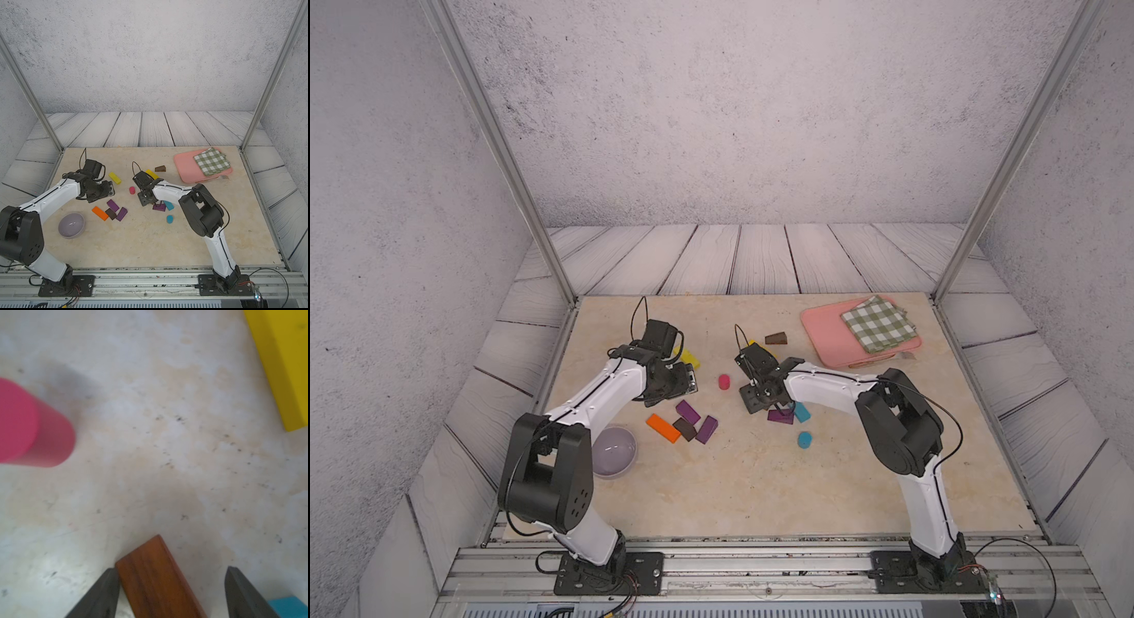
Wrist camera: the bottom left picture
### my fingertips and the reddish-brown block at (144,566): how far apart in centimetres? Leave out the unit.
2.0

